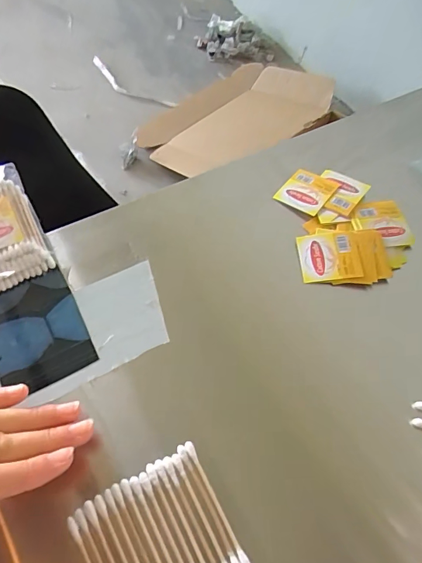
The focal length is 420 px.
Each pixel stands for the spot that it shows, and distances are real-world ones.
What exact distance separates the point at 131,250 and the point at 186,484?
16.9 centimetres

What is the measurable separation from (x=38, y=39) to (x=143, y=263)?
1451 millimetres

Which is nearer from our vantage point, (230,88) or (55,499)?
(55,499)

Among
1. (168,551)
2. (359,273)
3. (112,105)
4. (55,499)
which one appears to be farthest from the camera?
(112,105)

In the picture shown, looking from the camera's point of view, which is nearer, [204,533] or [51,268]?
[204,533]

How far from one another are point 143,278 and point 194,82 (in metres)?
1.009

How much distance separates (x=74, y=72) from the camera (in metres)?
1.390

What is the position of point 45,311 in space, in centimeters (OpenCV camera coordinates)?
(-11.6, 2.1, 29.1)

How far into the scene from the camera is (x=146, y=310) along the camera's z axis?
0.290 metres

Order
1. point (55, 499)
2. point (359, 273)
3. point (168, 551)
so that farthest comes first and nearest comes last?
point (55, 499), point (359, 273), point (168, 551)

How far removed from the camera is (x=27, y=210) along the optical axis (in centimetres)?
31.9

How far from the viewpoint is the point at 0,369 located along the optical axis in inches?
10.63

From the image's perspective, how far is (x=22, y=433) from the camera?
8.90 inches

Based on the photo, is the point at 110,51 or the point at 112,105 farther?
the point at 110,51

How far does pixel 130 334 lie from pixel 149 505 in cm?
10.4

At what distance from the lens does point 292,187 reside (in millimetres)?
352

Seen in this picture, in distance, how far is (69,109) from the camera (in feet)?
3.634

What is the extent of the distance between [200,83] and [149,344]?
1.051 meters

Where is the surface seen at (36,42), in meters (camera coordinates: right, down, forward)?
(-0.594, -0.812, 1.413)

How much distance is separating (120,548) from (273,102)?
110.0 centimetres

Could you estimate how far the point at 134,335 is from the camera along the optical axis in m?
0.282

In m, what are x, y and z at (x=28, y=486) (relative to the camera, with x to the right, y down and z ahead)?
(-0.091, 0.103, 0.209)

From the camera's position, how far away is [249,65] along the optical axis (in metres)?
1.175
